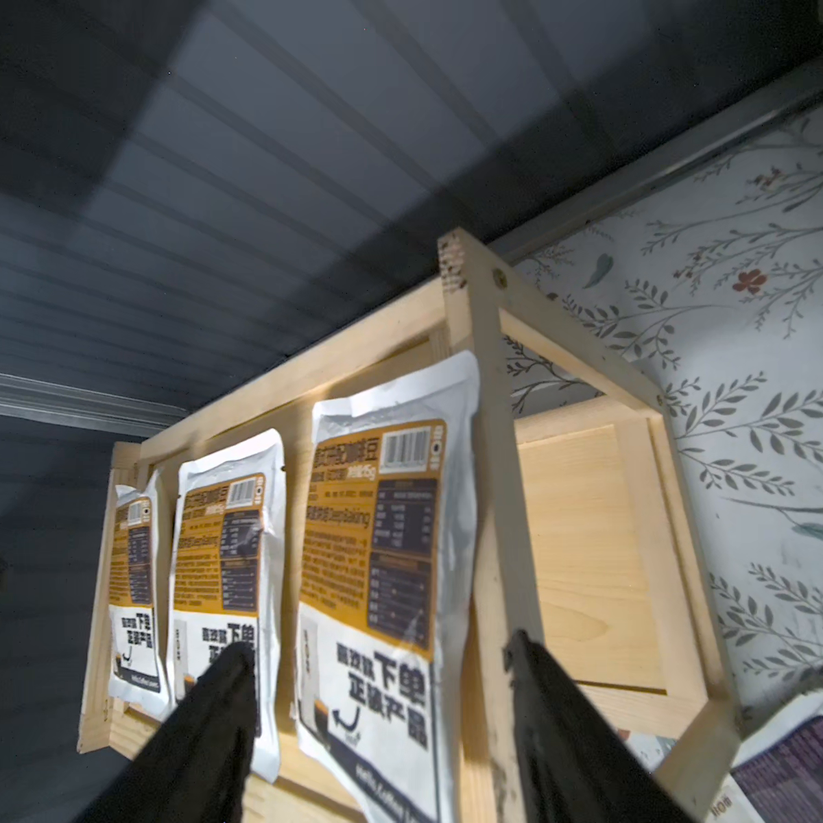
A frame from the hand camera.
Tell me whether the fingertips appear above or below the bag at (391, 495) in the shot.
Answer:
below
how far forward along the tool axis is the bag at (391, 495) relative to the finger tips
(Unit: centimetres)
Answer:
5.3
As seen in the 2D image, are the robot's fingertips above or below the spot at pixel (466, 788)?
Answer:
above
